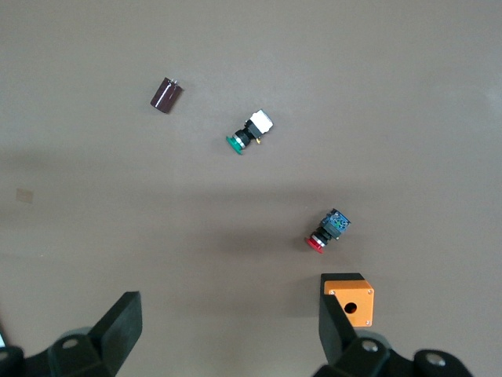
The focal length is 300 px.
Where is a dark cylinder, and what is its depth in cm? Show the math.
Pixel: (166, 94)
Edges: (158, 109), (175, 81)
Apparent size = √((175 − 158)² + (109 − 81)²) = 33 px
Actual size ≈ 5.4 cm
Distance from the camera = focal length × actual size / apparent size = 300 × 5.4 / 33 = 49.1 cm
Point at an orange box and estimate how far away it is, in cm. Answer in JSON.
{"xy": [349, 297], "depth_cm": 51.4}
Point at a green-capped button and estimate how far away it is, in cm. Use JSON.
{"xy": [249, 133], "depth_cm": 50.8}
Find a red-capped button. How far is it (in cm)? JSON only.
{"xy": [325, 232], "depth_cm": 54.2}
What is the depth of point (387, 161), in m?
0.54
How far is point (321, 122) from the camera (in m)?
0.53
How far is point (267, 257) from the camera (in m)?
0.57
